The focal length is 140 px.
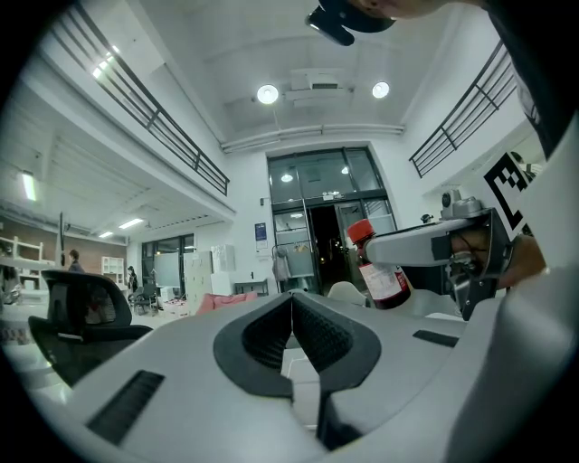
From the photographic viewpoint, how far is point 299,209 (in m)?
3.850

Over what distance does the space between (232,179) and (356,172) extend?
4.055 metres

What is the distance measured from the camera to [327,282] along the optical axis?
11.500 ft

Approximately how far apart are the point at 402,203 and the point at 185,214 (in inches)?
249.40

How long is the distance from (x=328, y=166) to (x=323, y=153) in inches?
23.30

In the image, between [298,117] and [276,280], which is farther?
[298,117]

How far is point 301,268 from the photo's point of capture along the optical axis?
352.2 cm

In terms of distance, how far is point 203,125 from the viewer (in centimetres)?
276.5

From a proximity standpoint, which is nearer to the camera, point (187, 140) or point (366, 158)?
point (187, 140)

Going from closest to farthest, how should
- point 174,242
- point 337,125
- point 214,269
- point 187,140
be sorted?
1. point 187,140
2. point 214,269
3. point 337,125
4. point 174,242

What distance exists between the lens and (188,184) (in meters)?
2.003

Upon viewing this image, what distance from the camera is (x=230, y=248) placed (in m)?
3.364

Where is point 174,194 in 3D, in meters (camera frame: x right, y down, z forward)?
(-1.937, -0.564, 1.843)

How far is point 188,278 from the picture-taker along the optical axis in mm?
3015

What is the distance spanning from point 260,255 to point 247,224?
904mm

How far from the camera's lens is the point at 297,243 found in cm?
363.3

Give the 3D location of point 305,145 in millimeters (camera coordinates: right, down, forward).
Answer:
(479, -2708, 4015)

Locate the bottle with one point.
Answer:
[375,268]
